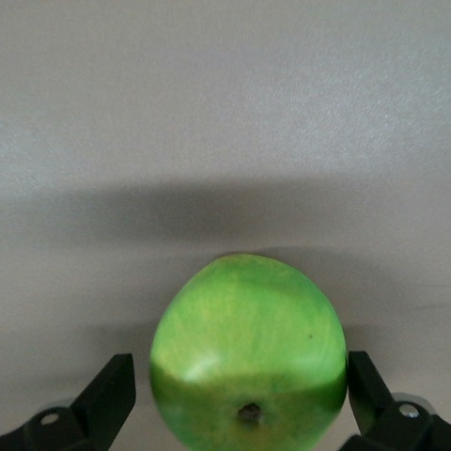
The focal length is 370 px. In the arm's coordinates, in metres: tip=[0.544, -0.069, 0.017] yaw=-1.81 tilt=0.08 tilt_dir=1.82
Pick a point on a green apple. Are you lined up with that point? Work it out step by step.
Green apple: at (249, 351)
Going straight down, the gripper lands at: (241, 359)
Error right in the picture ≈ 0.008 m
Error up in the picture ≈ 0.026 m
Picture right, in the arm's axes = (cos(yaw), sin(yaw)) = (cos(-1.81), sin(-1.81)) = (-0.237, -0.972)
Picture up, in the arm's axes = (-sin(yaw), cos(yaw)) = (0.972, -0.237)
Move = error right × picture right + error up × picture up = 0.008 × (-0.237, -0.972) + 0.026 × (0.972, -0.237) = (0.023, -0.014) m
Goal = tip + move = (0.544, -0.069) + (0.023, -0.014) = (0.567, -0.083) m
Distance to move = √(0.023² + (-0.014)²) = 0.027 m
Lined up (within 0.02 m)? 0.027 ≥ 0.02, so no
